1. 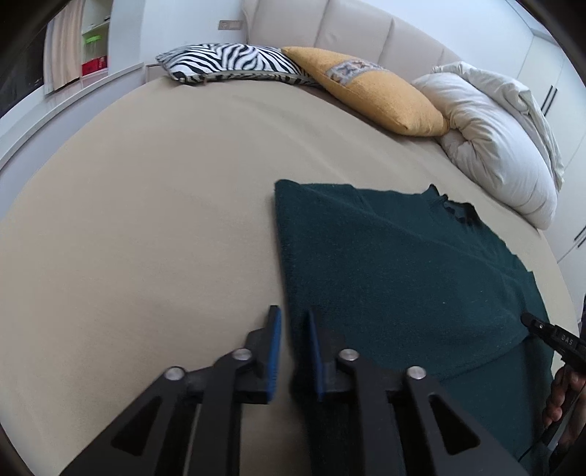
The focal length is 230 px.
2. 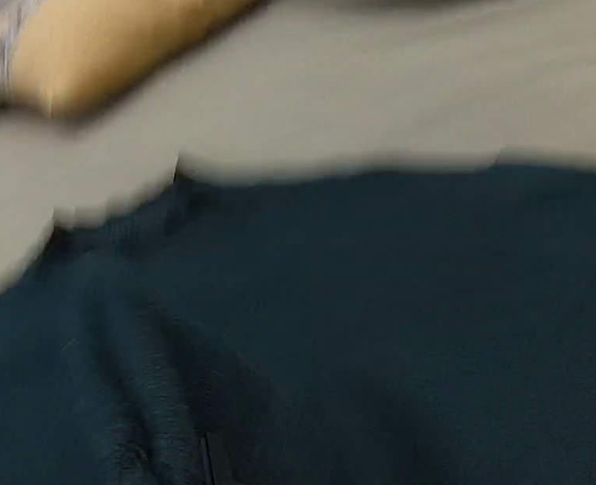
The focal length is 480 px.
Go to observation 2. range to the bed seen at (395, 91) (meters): 0.398
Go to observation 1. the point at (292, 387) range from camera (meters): 0.099
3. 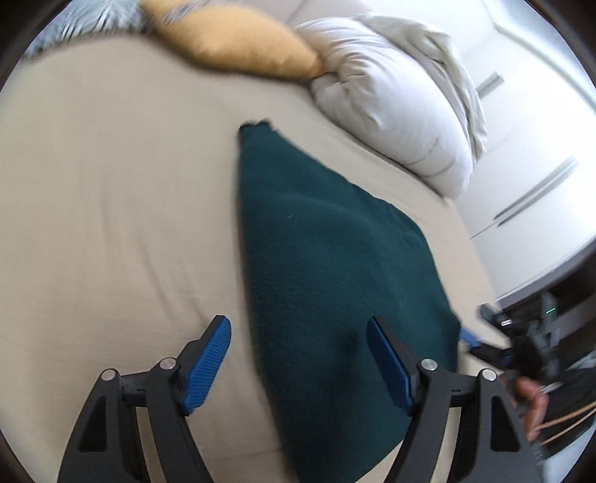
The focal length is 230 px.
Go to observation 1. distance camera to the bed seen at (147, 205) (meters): 0.141
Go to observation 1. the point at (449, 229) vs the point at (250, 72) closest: point at (449, 229)
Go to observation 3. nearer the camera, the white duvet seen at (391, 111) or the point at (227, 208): point at (227, 208)
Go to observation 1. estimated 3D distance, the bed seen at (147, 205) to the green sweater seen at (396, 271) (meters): 0.192
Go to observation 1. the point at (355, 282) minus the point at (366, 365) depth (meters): 0.066
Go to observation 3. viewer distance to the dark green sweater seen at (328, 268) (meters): 0.138
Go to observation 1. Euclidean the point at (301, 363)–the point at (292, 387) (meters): 0.014
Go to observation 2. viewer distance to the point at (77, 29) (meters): 0.551
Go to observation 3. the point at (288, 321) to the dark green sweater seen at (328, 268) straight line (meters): 0.041
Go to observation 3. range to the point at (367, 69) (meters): 0.288
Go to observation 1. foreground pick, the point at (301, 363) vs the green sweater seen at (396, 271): point at (301, 363)
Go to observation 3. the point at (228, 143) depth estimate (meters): 0.186
